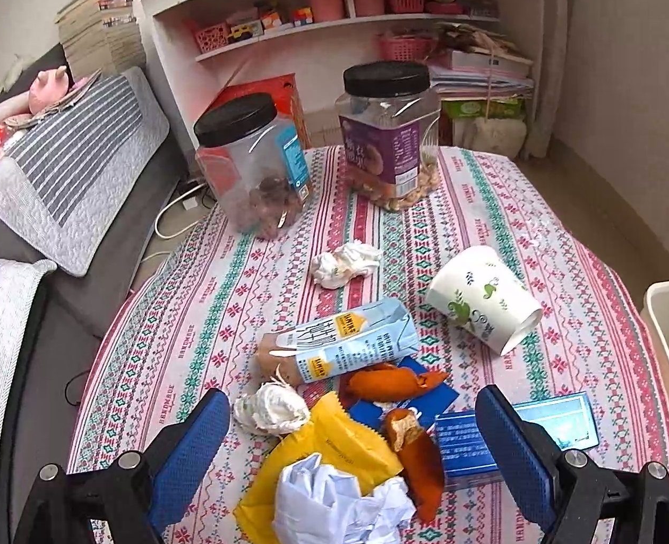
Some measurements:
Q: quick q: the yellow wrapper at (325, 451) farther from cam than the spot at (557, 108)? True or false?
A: False
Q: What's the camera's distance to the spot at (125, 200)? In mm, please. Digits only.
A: 744
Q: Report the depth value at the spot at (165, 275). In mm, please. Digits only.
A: 416
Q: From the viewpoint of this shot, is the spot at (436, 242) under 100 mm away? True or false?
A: False
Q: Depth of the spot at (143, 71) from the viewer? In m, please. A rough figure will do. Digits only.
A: 0.81
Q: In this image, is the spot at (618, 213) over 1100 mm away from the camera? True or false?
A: False
